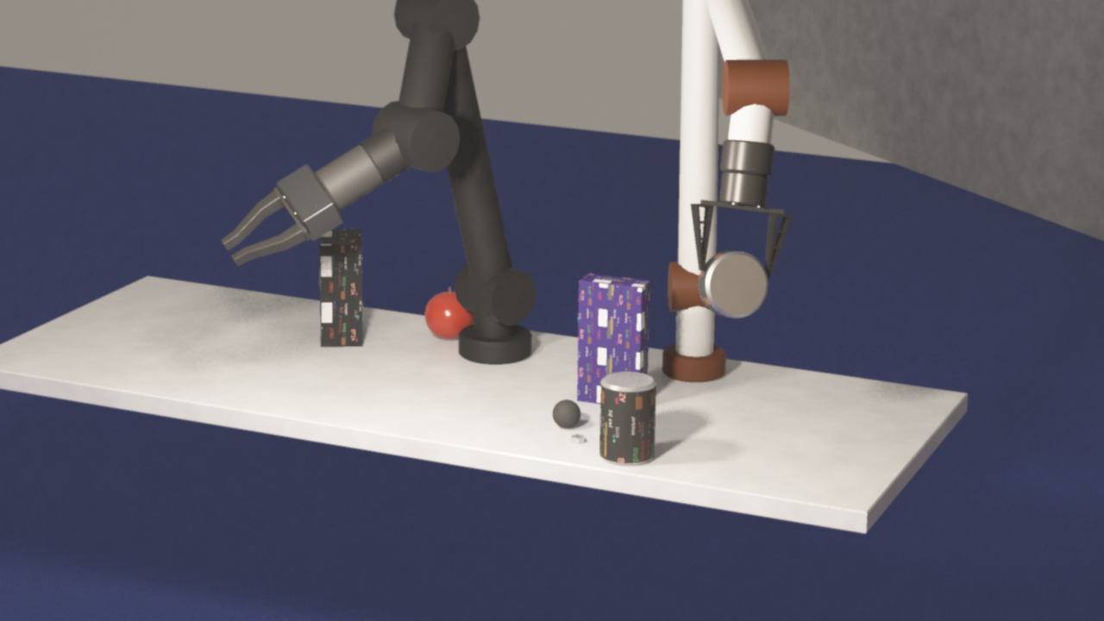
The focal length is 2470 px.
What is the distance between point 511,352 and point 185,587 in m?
1.240

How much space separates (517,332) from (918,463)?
68.4 cm

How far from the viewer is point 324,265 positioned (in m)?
3.713

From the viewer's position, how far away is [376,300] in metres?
6.445

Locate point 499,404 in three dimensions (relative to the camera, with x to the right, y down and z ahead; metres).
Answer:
(-0.074, 0.133, 3.511)

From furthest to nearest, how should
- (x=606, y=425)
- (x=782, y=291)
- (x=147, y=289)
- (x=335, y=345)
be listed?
(x=782, y=291) → (x=147, y=289) → (x=335, y=345) → (x=606, y=425)

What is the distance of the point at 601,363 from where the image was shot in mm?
3498

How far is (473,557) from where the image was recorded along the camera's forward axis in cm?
480.1

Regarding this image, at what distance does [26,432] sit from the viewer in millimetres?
5445

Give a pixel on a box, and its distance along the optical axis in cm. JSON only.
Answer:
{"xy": [611, 330], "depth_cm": 347.9}

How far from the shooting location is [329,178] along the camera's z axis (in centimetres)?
337.6

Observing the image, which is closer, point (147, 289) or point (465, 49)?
point (465, 49)

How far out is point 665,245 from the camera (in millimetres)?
7002

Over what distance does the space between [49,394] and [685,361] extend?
3.049ft

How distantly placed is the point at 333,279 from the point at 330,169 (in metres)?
0.369

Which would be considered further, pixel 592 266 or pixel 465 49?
pixel 592 266

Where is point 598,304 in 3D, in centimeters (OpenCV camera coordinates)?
(6.5, -0.8, 347.5)

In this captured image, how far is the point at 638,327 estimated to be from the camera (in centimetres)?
346.2
